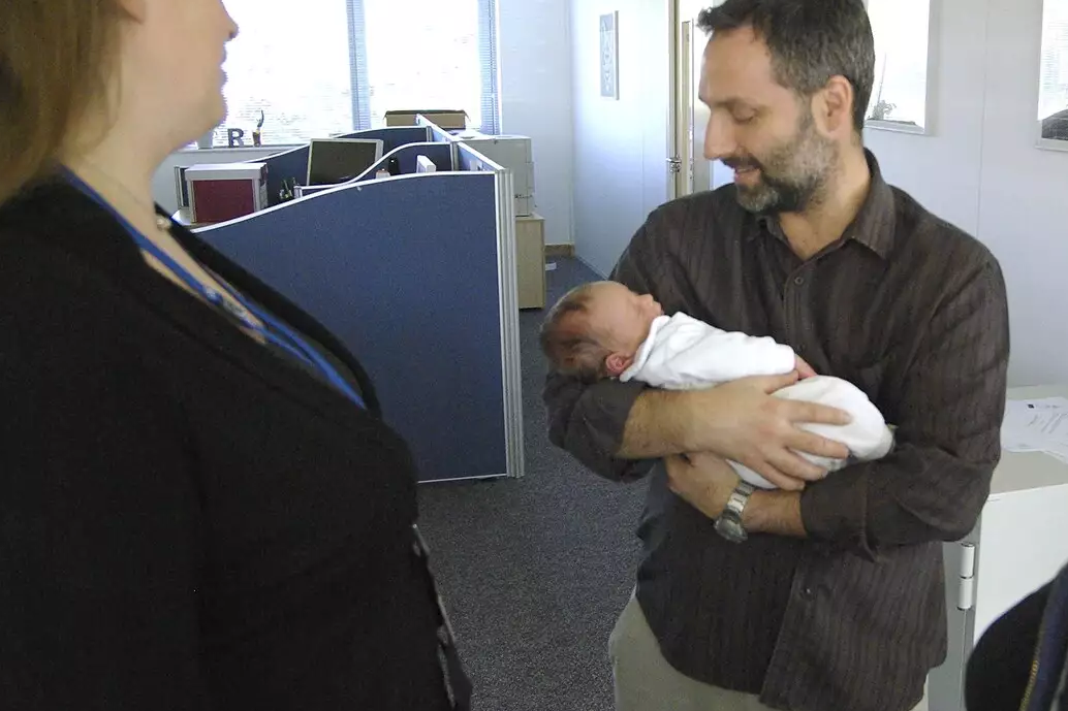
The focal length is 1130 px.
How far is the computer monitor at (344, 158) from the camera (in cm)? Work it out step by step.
Endpoints: (308, 159), (381, 156)
True size ≈ 37.9 cm
Size in pixels = √((381 − 308)² + (159 − 156)²) = 73 px
Depth = focal length × true size / size in pixels = 1130 × 37.9 / 73 = 586.7 cm
